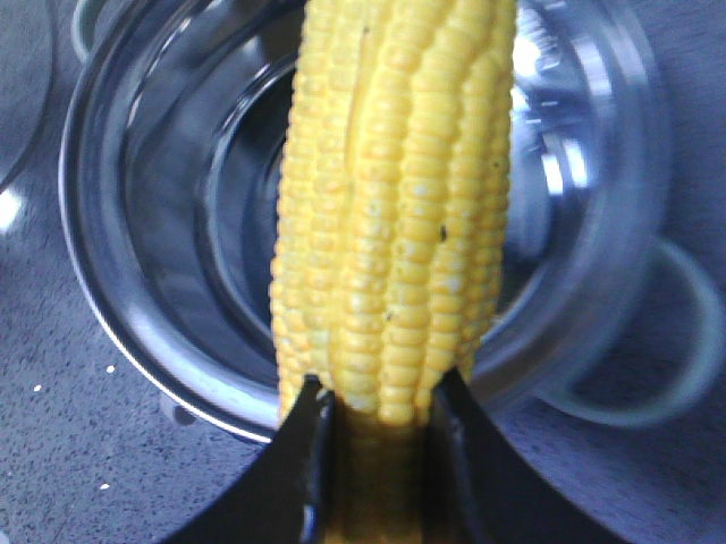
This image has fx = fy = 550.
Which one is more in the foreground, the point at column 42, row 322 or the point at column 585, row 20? the point at column 585, row 20
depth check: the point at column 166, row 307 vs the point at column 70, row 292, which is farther the point at column 70, row 292
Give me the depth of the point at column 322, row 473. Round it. approximately 3 inches
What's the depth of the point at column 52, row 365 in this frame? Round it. approximately 15 inches
